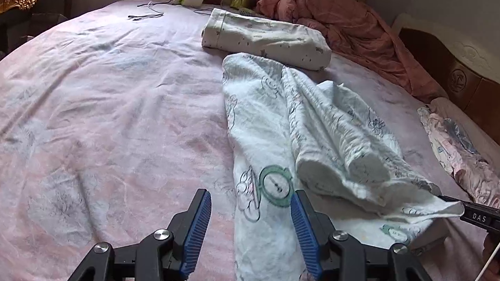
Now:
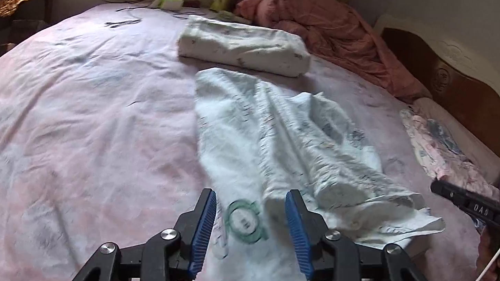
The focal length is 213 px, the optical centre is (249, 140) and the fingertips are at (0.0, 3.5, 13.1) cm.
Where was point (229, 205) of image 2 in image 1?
[262, 170]
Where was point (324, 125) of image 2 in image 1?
[347, 111]
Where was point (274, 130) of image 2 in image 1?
[303, 105]
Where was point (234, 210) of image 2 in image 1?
[267, 174]
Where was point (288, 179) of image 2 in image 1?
[318, 148]
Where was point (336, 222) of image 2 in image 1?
[366, 194]
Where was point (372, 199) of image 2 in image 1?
[396, 178]
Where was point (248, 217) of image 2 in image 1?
[280, 182]
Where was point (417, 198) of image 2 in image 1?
[435, 188]
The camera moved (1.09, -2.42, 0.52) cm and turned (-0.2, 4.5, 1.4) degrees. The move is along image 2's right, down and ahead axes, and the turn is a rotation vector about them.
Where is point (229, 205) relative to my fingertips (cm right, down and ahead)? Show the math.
Same point in image 1: (262, 170)
Lens distortion: small
Corrected for the turn = (262, 170) rotated by (0.2, -4.5, -1.4) degrees = (246, 169)
Parallax in y = 169 - 205 = -36 px
Pixels from centre = 169 - 140 = 29 px
Depth = (focal length * move down - pixels from centre * move ahead) / parallax = (213 * (-2.42) - 29 * 0.52) / (-36) = (-515.46 - 15.08) / (-36) = -530.54 / (-36) = 14.7 cm
Right of the camera ≈ -1.4 cm
Down from the camera ≈ 4.7 cm
From the fingertips = (right, down, depth) - fingertips = (-1.4, 4.7, 14.7) - (0.0, 3.5, 13.1) = (-1.4, 1.2, 1.6) cm
Is that point where the fingertips would close? maybe
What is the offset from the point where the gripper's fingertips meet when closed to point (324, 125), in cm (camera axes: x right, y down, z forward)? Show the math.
Same point in image 1: (347, 111)
Lens distortion: too large to triangulate
Depth ≈ 29.7 cm
Right of the camera ≈ 10.9 cm
Down from the camera ≈ -2.2 cm
From the fingertips = (right, down, depth) - fingertips = (10.9, -2.2, 29.7) - (0.0, 3.5, 13.1) = (10.9, -5.7, 16.6) cm
Is that point where the fingertips would close? no
